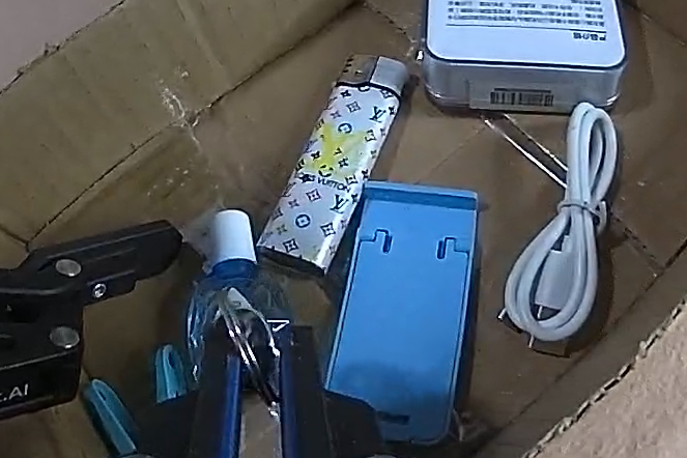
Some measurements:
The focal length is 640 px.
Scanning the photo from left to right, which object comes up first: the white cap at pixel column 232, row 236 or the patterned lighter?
the white cap
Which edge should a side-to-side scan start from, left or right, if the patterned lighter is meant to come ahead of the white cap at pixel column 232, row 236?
right
